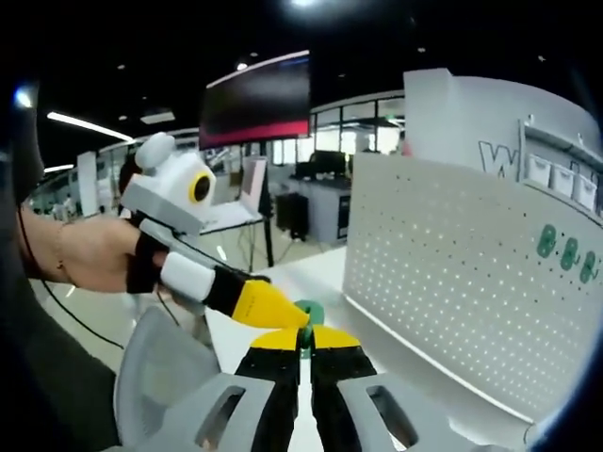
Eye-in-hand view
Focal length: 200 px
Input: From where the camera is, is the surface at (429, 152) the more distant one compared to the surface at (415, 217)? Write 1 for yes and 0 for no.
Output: 1
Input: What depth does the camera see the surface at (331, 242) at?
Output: About 8.5ft.
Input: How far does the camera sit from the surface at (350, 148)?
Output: Maybe 13.5ft.
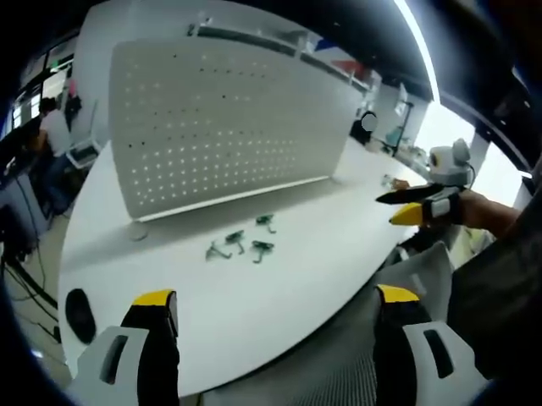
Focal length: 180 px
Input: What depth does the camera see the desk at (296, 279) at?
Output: About 1.0ft.
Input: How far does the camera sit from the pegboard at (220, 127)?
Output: Maybe 1.1ft.
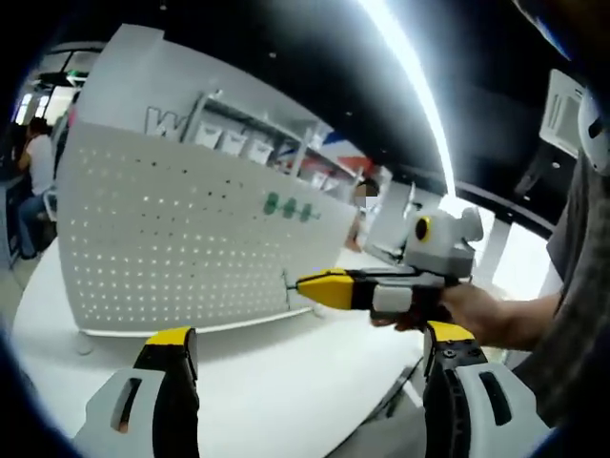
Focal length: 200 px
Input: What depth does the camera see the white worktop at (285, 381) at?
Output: About 1.1ft.
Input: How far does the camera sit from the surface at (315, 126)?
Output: Maybe 9.0ft.
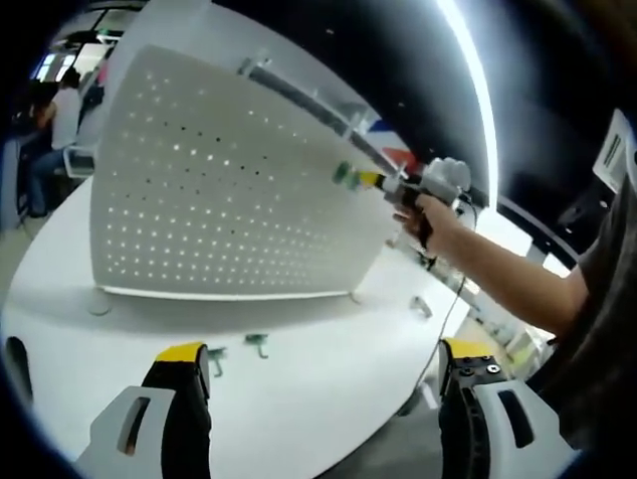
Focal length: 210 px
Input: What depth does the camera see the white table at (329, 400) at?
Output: About 0.9ft.
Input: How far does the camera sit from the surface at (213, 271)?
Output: Maybe 1.1ft.
